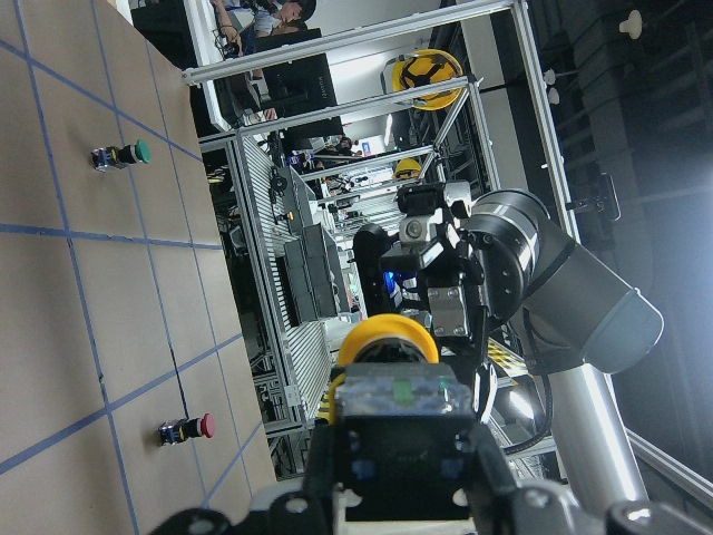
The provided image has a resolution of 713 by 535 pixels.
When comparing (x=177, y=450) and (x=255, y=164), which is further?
(x=255, y=164)

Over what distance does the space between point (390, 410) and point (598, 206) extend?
136.7 centimetres

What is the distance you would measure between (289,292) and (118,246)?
1382 millimetres

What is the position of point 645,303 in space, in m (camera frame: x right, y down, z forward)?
(0.241, 0.029, 0.435)

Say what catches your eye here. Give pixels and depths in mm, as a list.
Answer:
- cap (387, 340): 184 mm

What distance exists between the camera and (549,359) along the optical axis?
534 millimetres

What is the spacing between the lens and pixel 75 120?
2.532 feet

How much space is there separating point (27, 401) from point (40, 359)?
5.3cm

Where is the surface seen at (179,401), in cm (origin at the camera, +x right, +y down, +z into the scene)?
(-31.9, 23.4, 91.6)

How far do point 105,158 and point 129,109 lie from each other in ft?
0.776

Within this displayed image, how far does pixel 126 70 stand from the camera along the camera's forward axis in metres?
1.012

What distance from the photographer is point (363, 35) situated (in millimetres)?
1375

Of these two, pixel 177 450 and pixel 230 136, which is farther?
pixel 230 136

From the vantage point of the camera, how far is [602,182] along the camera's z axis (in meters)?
1.311

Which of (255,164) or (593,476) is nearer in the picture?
(593,476)

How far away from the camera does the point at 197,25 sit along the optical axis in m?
2.098

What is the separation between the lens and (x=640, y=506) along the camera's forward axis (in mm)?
103

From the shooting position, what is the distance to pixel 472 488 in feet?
0.443
